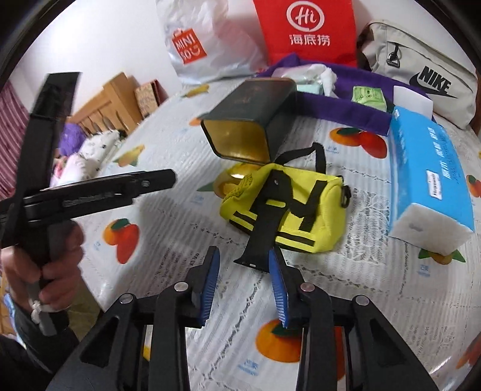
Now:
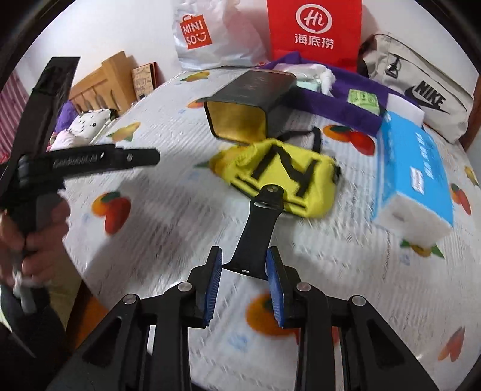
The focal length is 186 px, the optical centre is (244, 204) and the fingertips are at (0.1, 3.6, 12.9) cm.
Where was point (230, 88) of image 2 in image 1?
[226, 103]
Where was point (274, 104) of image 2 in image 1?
[273, 116]
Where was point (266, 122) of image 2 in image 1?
[266, 137]
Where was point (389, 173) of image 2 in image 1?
[403, 179]
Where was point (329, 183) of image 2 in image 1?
[337, 209]
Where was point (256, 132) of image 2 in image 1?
[258, 147]
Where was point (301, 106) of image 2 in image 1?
[304, 111]
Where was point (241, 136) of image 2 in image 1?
[243, 152]
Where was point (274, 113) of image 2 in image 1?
[275, 124]
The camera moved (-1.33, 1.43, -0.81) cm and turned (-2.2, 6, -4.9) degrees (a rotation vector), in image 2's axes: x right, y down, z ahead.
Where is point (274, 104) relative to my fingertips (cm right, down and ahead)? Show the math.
Match in image 1: (273, 116)
Lens distortion: large, but it mostly cancels out here
With the camera's turn undone = (273, 116) rotated by (2.2, -6, 4.9) degrees = (261, 110)
Parallax in x = 261 - 274 = -13 px
Pixels from centre = 261 - 244 = 17 px
Depth = (focal length * move right - pixels from centre * move ahead) / parallax = (186 * (-1.33) - 17 * (-0.81)) / (-13) = (-247.38 - (-13.77)) / (-13) = -233.61 / (-13) = 18.0 cm
Right of the camera ~ 3.3 cm
Down from the camera ~ -11.0 cm
Offset = (right, down, depth) - fingertips = (3.3, -11.0, 18.0) - (0.1, 3.6, 12.9) = (3.2, -14.6, 5.1) cm
Between the fingers? no
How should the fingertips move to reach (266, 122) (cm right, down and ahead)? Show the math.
Match in image 1: (266, 137)
Lens distortion: too large to triangulate
Estimated depth ~ 18.0 cm
Right of the camera ~ 2.3 cm
Down from the camera ~ -8.6 cm
Offset = (right, down, depth) - fingertips = (2.3, -8.6, 18.0) - (0.1, 3.6, 12.9) = (2.2, -12.2, 5.1) cm
Between the fingers? no
